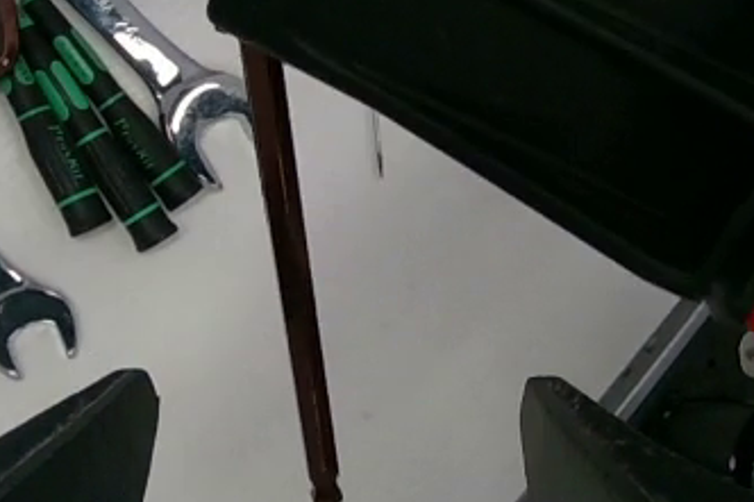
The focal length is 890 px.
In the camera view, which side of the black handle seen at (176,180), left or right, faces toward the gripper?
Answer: right
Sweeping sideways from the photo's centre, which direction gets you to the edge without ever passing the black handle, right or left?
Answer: right
